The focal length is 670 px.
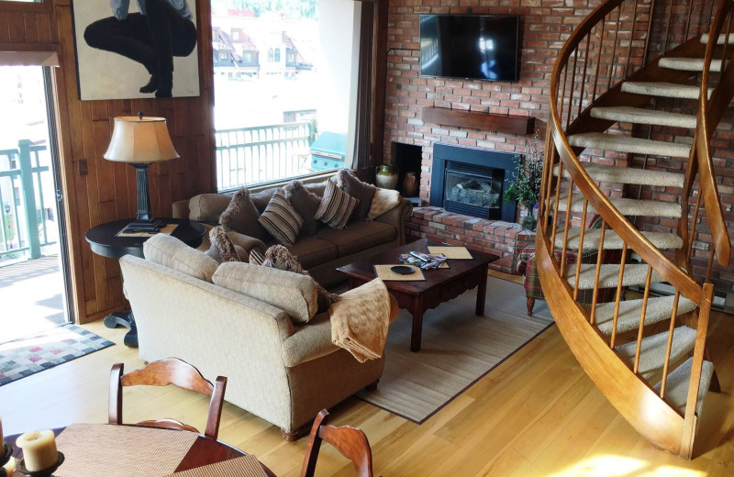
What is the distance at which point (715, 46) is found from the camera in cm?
487

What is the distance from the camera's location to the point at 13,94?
18.8 ft

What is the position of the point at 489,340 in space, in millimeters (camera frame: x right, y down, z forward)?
(861, 719, 4684)

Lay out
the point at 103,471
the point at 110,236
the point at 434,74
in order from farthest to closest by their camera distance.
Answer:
the point at 434,74 > the point at 110,236 > the point at 103,471

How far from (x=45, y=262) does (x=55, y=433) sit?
436 cm

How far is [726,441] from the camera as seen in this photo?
3525 mm

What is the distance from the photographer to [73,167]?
178 inches

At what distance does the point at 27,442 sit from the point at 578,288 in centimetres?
304

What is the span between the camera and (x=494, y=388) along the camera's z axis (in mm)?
4012

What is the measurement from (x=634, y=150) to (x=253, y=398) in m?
2.94

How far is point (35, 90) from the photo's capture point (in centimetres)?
573

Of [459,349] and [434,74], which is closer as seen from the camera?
[459,349]

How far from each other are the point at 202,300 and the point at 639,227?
3.96m

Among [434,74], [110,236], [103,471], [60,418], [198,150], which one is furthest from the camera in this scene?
[434,74]

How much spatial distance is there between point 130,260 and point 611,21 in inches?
170

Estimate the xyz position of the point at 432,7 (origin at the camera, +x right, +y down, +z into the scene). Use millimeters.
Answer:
(654, -2300, 6641)

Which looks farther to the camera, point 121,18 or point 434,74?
point 434,74

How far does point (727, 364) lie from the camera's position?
442cm

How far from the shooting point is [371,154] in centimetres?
724

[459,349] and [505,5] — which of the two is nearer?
[459,349]

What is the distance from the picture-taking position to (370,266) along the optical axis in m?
4.78

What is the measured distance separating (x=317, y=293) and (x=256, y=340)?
386 millimetres

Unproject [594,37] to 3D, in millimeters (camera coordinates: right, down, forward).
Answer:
(1943, -1723, 5699)
